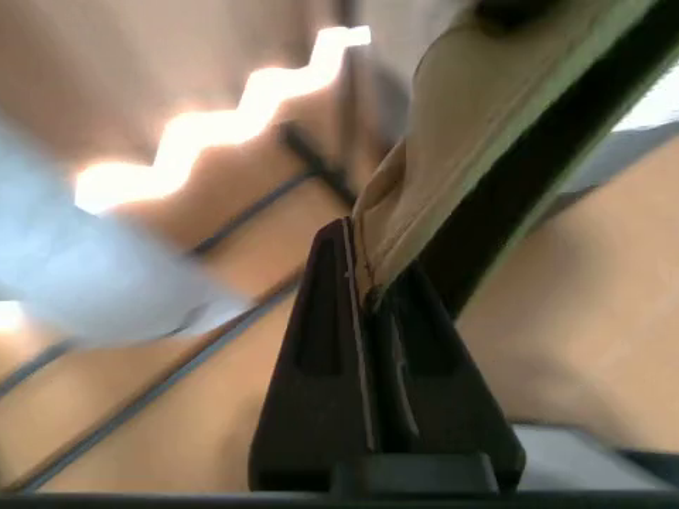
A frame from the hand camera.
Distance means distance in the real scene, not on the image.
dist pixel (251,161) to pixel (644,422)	0.802 meters.
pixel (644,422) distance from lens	0.716 meters.
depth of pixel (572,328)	0.772 meters.
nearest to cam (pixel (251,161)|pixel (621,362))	Pixel (621,362).
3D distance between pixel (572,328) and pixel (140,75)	0.802 meters.
